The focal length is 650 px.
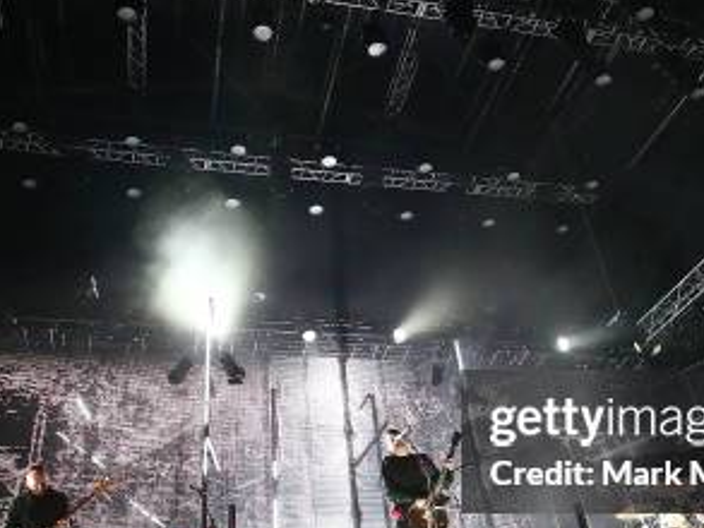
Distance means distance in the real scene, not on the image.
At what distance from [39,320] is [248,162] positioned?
181 inches

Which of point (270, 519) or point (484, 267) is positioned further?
point (484, 267)

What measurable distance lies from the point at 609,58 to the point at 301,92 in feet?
14.3

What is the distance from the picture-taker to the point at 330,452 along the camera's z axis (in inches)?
440

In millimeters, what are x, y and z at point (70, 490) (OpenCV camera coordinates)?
(-4375, 3529, 9769)

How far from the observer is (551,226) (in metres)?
11.6

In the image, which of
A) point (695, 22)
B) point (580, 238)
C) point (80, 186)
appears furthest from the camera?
point (580, 238)

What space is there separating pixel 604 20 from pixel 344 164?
3.94 m

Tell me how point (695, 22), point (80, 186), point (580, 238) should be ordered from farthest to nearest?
point (580, 238) → point (80, 186) → point (695, 22)

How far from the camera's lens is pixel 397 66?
9.52 meters

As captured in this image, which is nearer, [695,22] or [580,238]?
[695,22]

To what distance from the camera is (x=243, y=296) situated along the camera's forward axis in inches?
455

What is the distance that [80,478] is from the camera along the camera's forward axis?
9.92 metres

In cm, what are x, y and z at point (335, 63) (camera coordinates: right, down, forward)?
(-26, -279, 910)

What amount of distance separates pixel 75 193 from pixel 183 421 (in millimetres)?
4174

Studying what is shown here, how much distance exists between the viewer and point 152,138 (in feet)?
32.7

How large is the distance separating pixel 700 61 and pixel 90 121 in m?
8.63

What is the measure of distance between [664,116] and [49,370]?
1061 cm

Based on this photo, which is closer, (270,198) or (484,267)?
(270,198)

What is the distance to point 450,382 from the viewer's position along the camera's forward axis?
40.7ft

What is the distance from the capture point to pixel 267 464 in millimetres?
10728

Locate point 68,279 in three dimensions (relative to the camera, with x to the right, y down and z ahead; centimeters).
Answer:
(-498, 29, 1111)

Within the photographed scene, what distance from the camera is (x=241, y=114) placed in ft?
32.9
